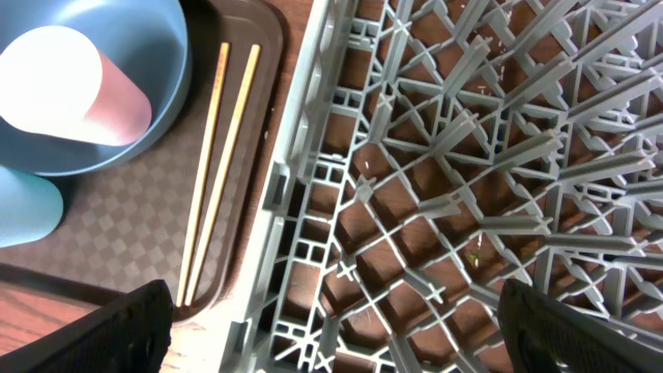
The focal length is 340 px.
Query: Tell me the x, y, z offset in meters from the gripper's fingertips to the pale pink cup, along camera axes x right, y down, z forward.
Result: (-0.171, -0.092, 0.128)
